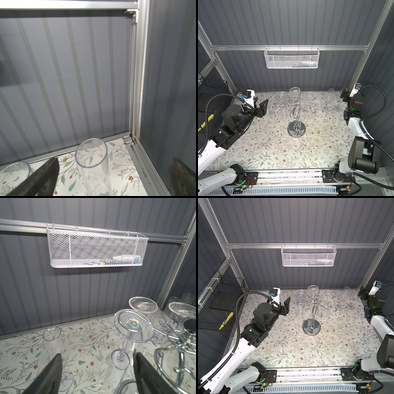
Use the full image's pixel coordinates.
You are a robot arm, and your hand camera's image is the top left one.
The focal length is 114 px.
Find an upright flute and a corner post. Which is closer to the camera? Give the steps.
Upright flute: at (93, 167), depth ≈ 15.4 cm
Corner post: at (137, 79), depth ≈ 40.8 cm
Depths: 15.4 < 40.8
Closer to the camera: upright flute
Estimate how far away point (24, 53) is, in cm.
30.5
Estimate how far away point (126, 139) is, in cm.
50.6
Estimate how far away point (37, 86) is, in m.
0.35
